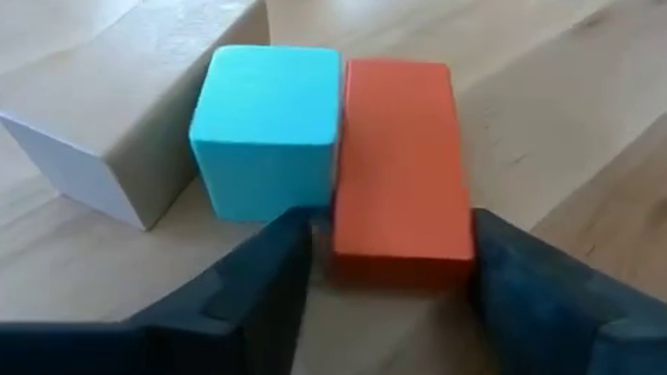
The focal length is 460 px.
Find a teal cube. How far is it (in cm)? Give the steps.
Location: (270, 130)
Opposite edges: (190, 131), (338, 136)
Size in pixels = √((338 − 190)² + (136 − 131)²) = 148 px
Real size ≈ 2.7 cm
Depth = focal length × real size / size in pixels = 460 × 2.7 / 148 = 8.4 cm
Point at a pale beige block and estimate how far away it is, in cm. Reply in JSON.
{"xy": [134, 91], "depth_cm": 9.0}
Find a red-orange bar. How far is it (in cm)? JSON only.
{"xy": [456, 254], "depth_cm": 9.0}
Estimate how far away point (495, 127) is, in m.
0.13
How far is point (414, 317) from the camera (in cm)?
9.7
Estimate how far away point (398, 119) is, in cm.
11.1
